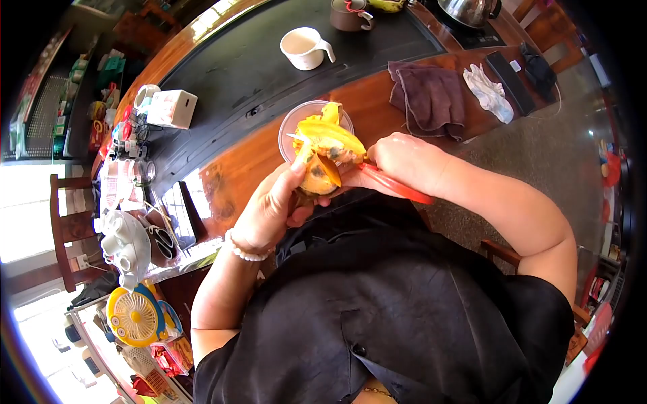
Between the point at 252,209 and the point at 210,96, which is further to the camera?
the point at 210,96

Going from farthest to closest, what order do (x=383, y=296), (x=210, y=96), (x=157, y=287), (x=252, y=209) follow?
(x=157, y=287), (x=210, y=96), (x=252, y=209), (x=383, y=296)

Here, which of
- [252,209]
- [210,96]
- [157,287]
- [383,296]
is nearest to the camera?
[383,296]

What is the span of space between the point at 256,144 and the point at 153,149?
38.6 centimetres

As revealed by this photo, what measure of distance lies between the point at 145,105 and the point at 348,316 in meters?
0.666

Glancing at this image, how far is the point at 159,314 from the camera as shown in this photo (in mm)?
555

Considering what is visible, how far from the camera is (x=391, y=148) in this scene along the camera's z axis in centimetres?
22.1

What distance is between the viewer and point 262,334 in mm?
204

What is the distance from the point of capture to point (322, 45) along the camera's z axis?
0.286 meters

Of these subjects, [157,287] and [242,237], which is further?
[157,287]

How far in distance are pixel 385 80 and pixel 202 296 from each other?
47.9 cm

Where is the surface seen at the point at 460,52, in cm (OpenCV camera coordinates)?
(31.5, -33.8, 27.4)

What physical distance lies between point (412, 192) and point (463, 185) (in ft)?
0.189

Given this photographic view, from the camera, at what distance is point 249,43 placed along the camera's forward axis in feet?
1.249

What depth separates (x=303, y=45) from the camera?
0.327 meters

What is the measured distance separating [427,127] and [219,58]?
52.9 cm

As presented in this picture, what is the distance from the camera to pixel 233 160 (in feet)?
1.287

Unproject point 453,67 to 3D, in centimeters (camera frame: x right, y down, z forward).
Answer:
(27.7, -28.2, 28.1)

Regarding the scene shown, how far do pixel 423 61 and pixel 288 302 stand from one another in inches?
18.77

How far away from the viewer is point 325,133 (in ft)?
0.803

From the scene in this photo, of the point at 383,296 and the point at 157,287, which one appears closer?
the point at 383,296

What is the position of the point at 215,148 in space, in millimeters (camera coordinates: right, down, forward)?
(-226, -129, 413)

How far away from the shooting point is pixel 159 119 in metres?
0.367
